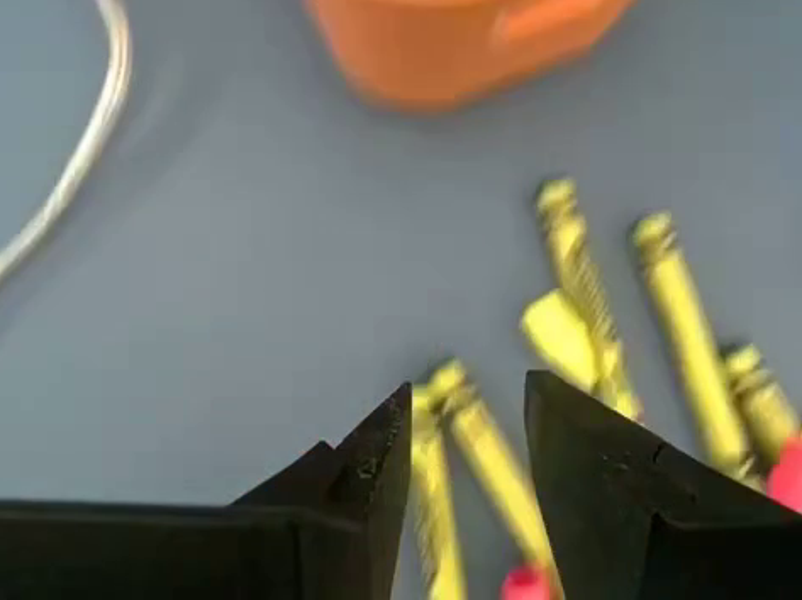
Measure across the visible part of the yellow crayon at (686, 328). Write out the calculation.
Real size ≈ 7.1 cm
Opposite edges: (646, 217), (737, 471)
Size in the image = √((737 − 646)² + (471 − 217)²) = 270 px
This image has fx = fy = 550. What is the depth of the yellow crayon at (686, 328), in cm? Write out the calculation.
Depth = focal length × real size ÷ size in the image = 550 × 7.1 ÷ 270 = 14.5 cm
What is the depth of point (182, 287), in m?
0.148
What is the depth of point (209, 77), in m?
0.161
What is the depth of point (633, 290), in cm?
15.4
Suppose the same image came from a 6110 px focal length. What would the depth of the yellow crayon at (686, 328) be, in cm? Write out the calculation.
Depth = focal length × real size ÷ size in the image = 6110 × 7.1 ÷ 270 = 160.7 cm
